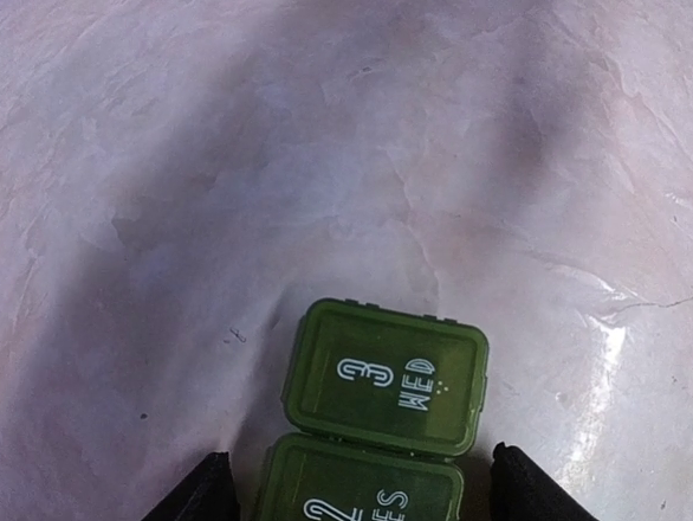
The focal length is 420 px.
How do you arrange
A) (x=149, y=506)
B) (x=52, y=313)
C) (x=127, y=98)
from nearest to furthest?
(x=149, y=506) < (x=52, y=313) < (x=127, y=98)

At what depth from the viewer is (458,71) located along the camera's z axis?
149 millimetres

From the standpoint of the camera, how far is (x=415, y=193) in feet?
0.42

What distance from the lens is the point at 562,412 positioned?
99mm

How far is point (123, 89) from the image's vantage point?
0.516 ft

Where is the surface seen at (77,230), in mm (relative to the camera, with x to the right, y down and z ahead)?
(-97, -11, 129)

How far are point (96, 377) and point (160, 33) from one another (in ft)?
0.53

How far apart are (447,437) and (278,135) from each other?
0.359 feet

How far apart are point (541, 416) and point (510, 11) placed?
0.587 feet

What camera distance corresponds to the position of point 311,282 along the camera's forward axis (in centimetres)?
11.7

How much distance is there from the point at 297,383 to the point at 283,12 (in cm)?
16.7

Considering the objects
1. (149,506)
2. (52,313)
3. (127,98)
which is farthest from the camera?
(127,98)

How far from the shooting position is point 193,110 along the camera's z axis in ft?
0.48

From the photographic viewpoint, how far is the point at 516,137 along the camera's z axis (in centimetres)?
13.5

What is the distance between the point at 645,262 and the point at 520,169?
0.05 meters

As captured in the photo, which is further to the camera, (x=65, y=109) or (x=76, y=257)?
(x=65, y=109)

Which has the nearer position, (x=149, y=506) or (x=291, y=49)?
(x=149, y=506)

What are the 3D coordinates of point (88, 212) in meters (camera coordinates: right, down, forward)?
(-0.094, -0.018, 0.132)

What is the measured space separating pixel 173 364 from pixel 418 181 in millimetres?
92

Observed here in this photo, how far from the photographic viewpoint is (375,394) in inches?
3.18

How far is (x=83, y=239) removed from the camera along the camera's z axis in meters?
0.13

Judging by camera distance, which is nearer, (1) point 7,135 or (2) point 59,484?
(2) point 59,484

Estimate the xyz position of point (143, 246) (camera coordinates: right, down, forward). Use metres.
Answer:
(-0.066, -0.005, 0.125)
